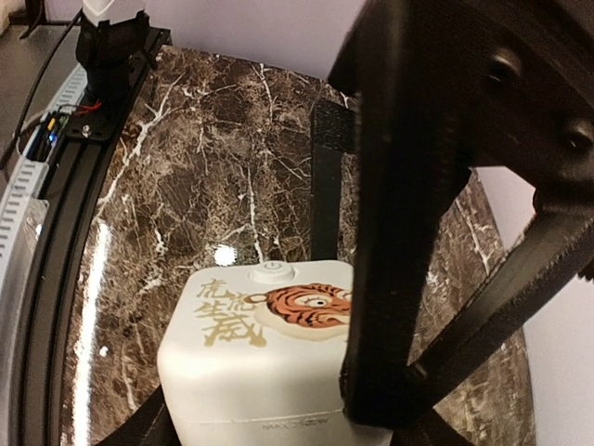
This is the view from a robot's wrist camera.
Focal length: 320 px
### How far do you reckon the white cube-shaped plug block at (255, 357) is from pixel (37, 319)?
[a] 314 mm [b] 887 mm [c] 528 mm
a

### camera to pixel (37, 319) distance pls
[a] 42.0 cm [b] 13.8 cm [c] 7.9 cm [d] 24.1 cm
d

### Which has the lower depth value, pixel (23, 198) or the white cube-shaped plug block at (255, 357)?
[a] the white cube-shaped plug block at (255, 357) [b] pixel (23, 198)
a

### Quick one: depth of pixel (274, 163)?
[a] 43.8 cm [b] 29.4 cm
a

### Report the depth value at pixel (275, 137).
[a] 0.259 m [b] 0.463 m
b

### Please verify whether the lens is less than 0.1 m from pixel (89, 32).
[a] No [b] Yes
a

